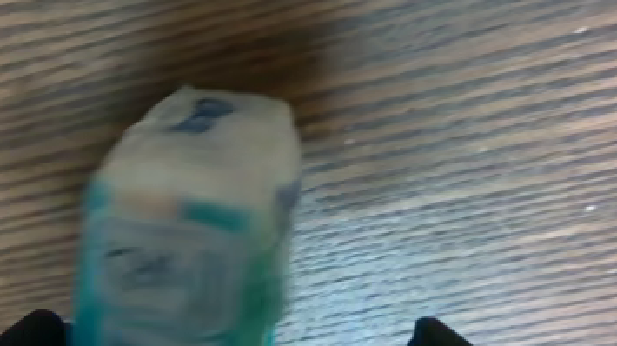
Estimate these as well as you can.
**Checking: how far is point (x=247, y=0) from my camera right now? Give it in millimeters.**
I'd estimate 105 millimeters.

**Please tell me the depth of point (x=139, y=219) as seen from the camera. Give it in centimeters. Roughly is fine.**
8 centimeters, roughly.

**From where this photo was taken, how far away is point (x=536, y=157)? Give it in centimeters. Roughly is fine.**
About 12 centimeters.

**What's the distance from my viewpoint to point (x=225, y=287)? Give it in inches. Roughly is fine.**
Maybe 3 inches.

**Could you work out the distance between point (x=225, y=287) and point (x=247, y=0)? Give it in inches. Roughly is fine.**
They're about 2 inches apart.

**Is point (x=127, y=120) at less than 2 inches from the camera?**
no

